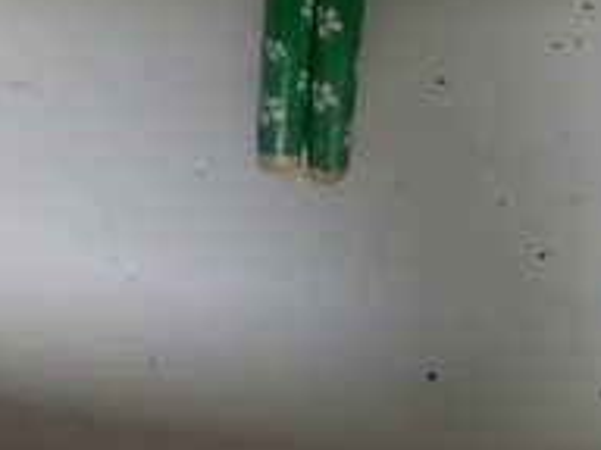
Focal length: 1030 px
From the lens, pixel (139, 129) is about 166 mm away.
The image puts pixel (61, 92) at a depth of 163 mm.
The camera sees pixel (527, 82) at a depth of 160 mm.
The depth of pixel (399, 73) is 160 mm.
